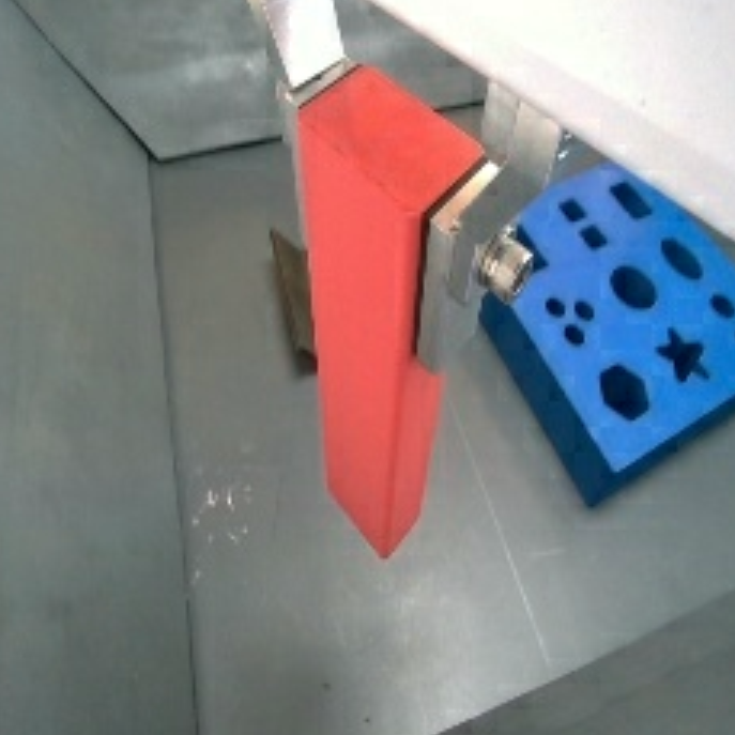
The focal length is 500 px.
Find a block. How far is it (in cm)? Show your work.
Location: (633, 335)
Edges: (518, 383), (717, 248)
Size in pixels = sqrt((717 - 518)^2 + (383 - 248)^2) = 240 px
Physical size ≈ 23.3 cm
Distance from the camera = focal length * physical size / size in pixels = 500 * 23.3 / 240 = 48.5 cm
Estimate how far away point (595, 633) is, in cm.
37.8
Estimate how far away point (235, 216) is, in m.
0.567
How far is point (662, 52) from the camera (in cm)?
6.1
